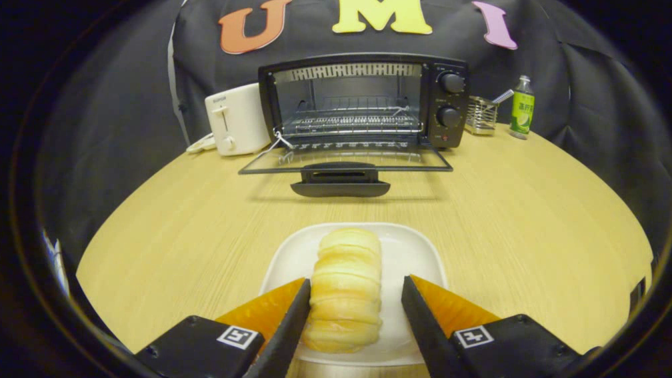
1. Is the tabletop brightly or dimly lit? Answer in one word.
Brightly
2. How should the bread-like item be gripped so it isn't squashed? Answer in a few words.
Gently, with light pressure
3. The white plate at (417, 255) to the green bottle at (521, 108), how far? Measure in centimeters. A rough figure will do. Number only.
57
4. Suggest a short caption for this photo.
Gripper reaching for bread near an open oven
